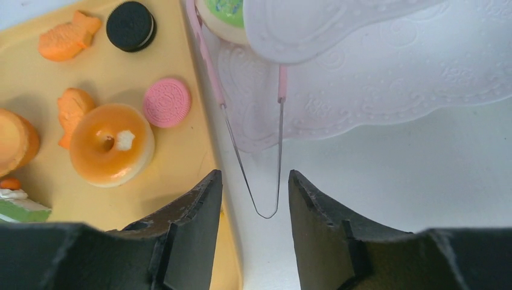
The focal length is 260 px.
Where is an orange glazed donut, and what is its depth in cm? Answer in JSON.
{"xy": [112, 140], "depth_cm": 21.1}
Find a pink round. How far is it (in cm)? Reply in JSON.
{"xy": [168, 96], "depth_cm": 22.8}
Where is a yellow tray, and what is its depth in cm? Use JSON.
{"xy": [114, 74], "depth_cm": 24.7}
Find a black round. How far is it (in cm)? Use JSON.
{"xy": [130, 22], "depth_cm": 24.0}
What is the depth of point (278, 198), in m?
0.211
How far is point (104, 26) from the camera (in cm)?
25.5
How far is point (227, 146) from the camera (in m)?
0.222
